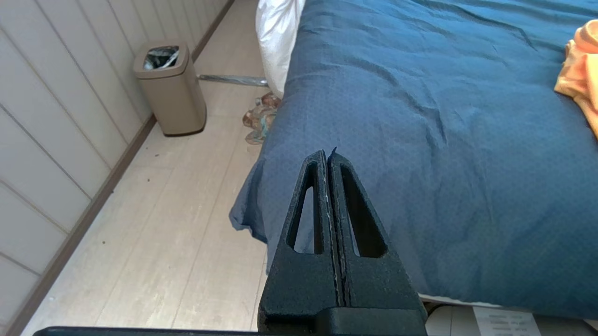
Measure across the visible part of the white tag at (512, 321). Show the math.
True size: about 10.5 cm
Edges: (476, 321), (534, 321)
Size in the image = 534 - 476 = 58 px
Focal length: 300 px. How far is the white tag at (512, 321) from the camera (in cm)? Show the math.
Distance = focal length * true size / size in the image = 300 * 10.5 / 58 = 54.3 cm
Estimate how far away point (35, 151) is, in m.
0.84
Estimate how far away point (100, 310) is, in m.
0.87
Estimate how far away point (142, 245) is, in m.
0.99
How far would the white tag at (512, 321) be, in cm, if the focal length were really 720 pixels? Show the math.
Distance = focal length * true size / size in the image = 720 * 10.5 / 58 = 130.3 cm
